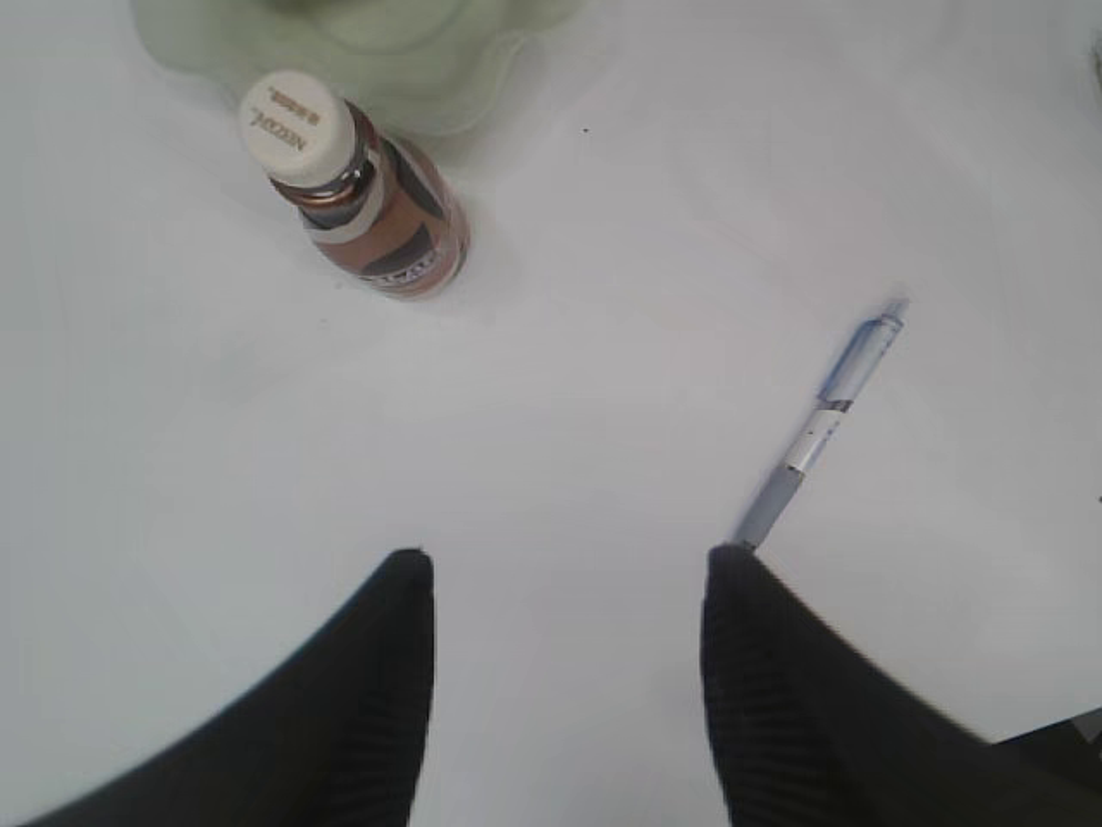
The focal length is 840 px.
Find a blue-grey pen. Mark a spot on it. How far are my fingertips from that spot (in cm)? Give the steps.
Where the fingertips would meet: at (569, 609), depth ≈ 12.0 cm
Blue-grey pen: at (873, 336), depth ≈ 39.2 cm
Forward = object depth - fingertip depth = 39.2 - 12.0 = 27.2 cm
Right of the fingertips ≈ 14.5 cm
Down from the fingertips ≈ -5.4 cm
Distance = √(forward² + right² + down²) = √(27.2² + 14.5² + (-5.4)²) = 31.3 cm
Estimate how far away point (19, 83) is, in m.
0.434
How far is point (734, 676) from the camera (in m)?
0.102
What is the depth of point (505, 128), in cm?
41.6
